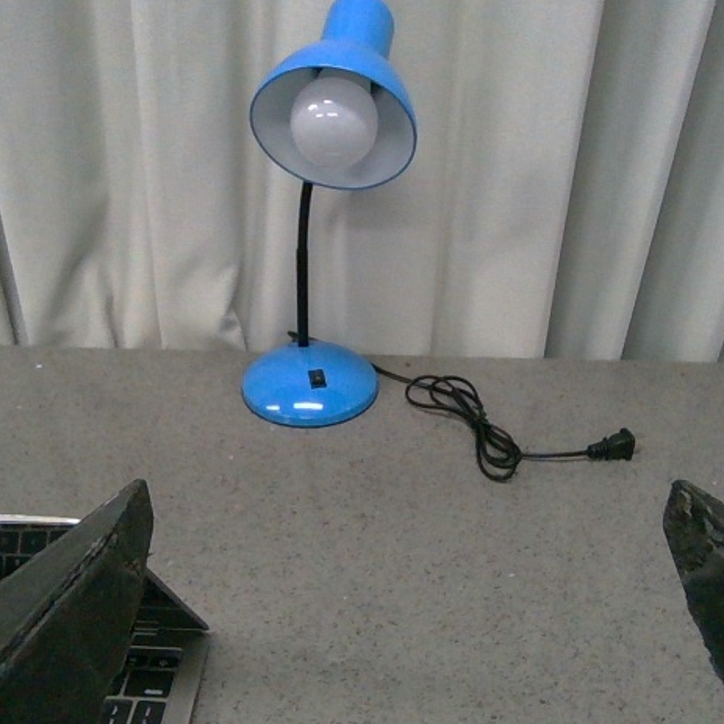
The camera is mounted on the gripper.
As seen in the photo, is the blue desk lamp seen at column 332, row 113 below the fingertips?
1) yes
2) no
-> 2) no
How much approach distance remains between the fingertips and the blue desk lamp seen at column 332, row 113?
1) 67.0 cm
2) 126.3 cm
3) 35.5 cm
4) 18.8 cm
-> 3) 35.5 cm
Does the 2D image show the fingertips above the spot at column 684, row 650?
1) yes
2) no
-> 1) yes
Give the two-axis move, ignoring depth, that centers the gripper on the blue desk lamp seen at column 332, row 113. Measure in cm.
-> 1.8 cm to the left / 0.4 cm up
